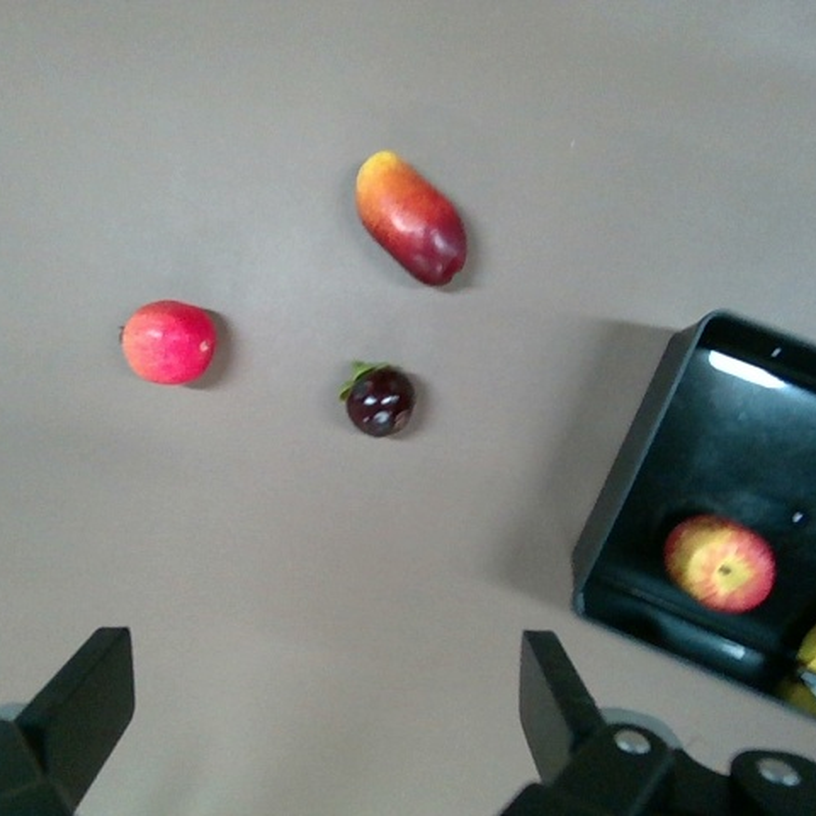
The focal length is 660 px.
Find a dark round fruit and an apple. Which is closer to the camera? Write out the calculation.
Dark round fruit: pixel (379, 398), depth ≈ 54.5 cm
Apple: pixel (719, 560), depth ≈ 49.4 cm
Compare the depths: 49.4 < 54.5
Answer: apple
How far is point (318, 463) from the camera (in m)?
0.615
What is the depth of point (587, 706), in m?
0.117
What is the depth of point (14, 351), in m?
0.664
